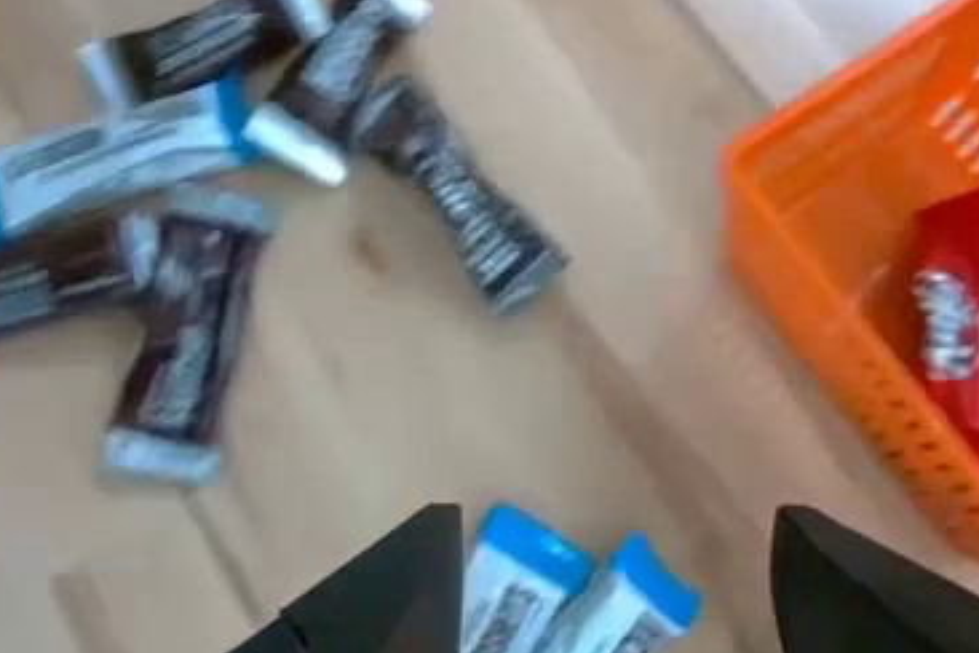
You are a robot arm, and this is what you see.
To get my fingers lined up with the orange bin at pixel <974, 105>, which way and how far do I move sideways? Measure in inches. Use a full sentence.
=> Laterally, the orange bin at pixel <974, 105> lies away from the gripper tips by 5.0 in right.
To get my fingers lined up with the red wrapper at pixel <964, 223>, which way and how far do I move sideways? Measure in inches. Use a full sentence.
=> Laterally, the red wrapper at pixel <964, 223> lies away from the gripper tips by 4.5 in right.
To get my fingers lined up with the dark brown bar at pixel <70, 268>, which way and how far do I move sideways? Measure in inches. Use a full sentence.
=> Laterally, the dark brown bar at pixel <70, 268> lies away from the gripper tips by 6.1 in left.
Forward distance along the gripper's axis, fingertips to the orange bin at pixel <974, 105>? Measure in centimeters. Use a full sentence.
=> Moving straight along its axis, the tool tip reaches the level of the orange bin at pixel <974, 105> after 20.3 cm.
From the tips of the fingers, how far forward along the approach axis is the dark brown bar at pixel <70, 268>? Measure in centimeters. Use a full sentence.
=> Projected onto the approach axis, the distance from the fingertips to the dark brown bar at pixel <70, 268> comes to 15.7 cm.
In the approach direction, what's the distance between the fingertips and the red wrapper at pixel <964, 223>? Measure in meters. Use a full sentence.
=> Moving straight along its axis, the tool tip reaches the level of the red wrapper at pixel <964, 223> after 0.173 m.
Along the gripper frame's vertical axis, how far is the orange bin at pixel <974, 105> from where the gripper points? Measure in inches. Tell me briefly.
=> Move the gripper 2.0 in up.
